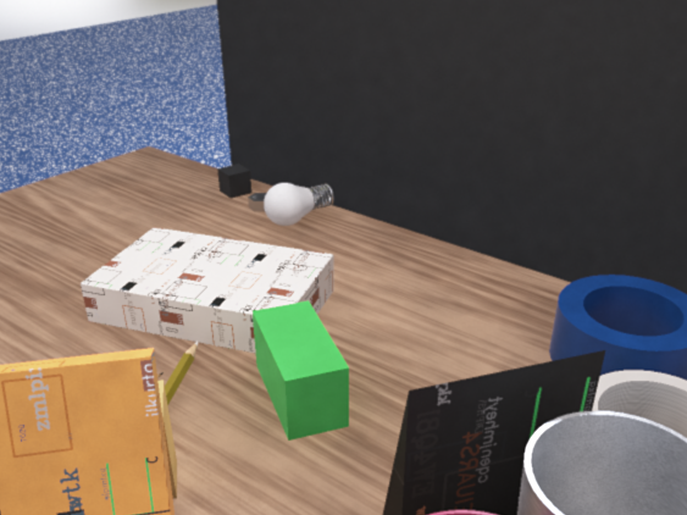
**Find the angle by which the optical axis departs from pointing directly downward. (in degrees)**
Roughly 63 deg

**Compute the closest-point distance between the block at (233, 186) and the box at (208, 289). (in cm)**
Roughly 17.4 cm

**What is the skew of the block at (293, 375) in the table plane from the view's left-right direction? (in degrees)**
Roughly 71 deg

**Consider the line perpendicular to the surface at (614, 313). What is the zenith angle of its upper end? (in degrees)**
Roughly 90 deg

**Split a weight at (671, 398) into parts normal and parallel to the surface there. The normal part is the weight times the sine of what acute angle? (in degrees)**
Roughly 0 deg

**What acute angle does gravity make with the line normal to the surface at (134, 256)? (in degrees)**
Roughly 0 deg

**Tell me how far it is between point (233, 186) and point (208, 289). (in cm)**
Roughly 29.6 cm

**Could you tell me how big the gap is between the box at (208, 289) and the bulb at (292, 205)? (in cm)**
Roughly 10.3 cm

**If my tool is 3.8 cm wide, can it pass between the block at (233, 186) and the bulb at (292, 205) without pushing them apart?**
Yes

